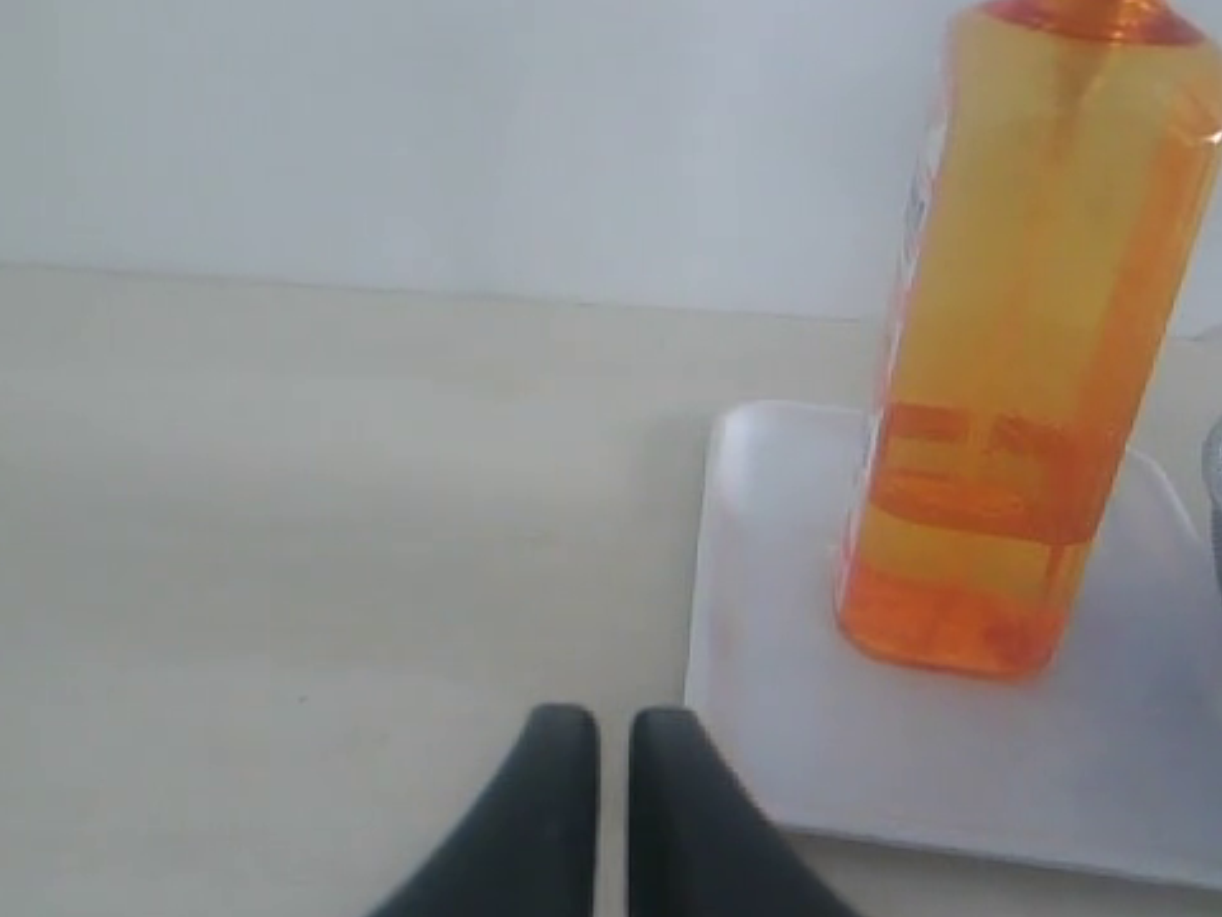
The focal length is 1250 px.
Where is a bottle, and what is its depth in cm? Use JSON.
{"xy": [1075, 149], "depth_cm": 33.2}
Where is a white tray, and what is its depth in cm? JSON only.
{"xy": [1149, 765], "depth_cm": 40.0}
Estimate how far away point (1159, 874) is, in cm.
35.8
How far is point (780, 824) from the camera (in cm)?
36.3
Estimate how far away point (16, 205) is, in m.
0.620
